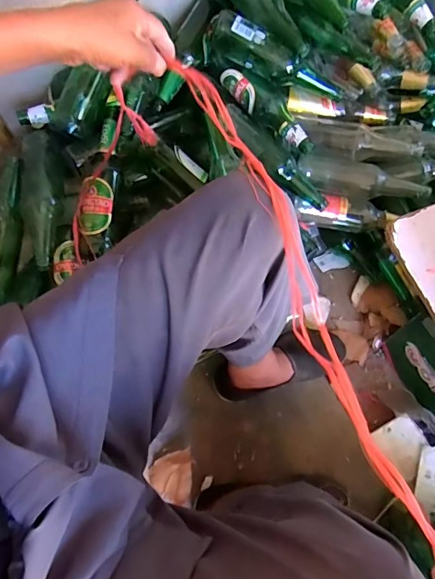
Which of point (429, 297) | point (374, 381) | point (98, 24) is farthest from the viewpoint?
point (374, 381)

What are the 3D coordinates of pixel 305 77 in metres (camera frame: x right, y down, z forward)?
(0.156, -0.374, 0.716)

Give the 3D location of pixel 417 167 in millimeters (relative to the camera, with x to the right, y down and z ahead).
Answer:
(414, -253, 836)

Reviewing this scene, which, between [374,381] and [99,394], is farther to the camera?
[374,381]

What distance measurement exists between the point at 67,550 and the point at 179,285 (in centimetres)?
23.6

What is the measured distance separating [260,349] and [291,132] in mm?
396

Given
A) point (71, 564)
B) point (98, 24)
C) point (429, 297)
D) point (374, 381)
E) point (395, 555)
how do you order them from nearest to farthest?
point (395, 555), point (71, 564), point (98, 24), point (429, 297), point (374, 381)

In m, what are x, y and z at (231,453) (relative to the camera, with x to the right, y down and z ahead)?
(0.027, 0.290, 0.764)

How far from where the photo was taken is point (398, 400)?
2.599 feet

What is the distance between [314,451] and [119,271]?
0.540 meters

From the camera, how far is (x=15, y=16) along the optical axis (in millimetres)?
371

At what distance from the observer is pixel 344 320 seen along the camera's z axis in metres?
0.865

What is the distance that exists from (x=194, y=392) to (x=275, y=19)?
0.666 metres

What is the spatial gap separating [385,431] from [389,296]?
10.67 inches

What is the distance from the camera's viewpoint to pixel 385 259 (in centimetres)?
85.1

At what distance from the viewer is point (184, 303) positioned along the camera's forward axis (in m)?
0.409

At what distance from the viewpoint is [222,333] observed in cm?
48.0

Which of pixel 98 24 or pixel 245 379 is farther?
pixel 245 379

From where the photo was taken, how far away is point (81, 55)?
0.418 m

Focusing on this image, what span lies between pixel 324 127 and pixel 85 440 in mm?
686

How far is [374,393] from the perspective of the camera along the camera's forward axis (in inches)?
31.59

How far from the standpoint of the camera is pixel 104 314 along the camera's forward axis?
41.5 cm

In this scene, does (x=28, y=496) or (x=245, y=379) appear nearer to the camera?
(x=28, y=496)
